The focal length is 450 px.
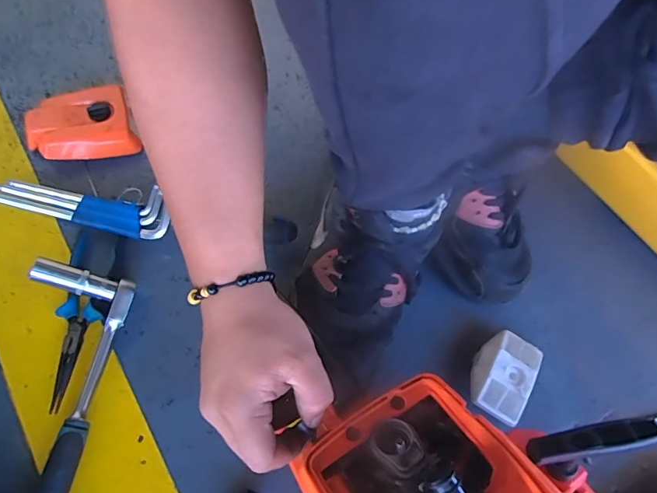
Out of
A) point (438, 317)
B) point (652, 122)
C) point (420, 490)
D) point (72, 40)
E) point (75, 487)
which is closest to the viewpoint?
point (420, 490)

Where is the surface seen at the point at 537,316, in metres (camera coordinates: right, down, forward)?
(0.229, 0.078, 0.502)

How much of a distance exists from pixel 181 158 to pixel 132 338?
0.827 ft

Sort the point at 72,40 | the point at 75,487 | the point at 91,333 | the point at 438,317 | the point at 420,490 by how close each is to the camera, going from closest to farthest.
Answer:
the point at 420,490 < the point at 75,487 < the point at 91,333 < the point at 438,317 < the point at 72,40

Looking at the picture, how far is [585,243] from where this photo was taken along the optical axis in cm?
54.5

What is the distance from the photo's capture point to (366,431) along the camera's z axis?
30.0cm

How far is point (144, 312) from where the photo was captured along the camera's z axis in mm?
472

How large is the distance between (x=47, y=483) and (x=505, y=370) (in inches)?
16.90

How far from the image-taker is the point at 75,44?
0.64 m

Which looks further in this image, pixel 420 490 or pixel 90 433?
pixel 90 433

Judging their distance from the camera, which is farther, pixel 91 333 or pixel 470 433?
pixel 91 333

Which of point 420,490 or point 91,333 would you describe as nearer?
point 420,490

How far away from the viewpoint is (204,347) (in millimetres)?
310

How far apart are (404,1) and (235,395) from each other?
227 millimetres

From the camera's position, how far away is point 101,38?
25.45 inches

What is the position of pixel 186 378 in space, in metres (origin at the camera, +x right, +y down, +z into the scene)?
(-0.147, 0.136, 0.453)

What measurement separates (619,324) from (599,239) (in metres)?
0.10

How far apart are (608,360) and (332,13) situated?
486 mm

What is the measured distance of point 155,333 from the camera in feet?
1.54

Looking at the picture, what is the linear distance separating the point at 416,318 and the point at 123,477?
13.16 inches

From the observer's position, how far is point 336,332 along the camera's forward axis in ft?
1.33

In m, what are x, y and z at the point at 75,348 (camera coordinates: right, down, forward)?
(-0.255, 0.103, 0.436)

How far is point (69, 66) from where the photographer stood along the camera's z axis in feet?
2.03
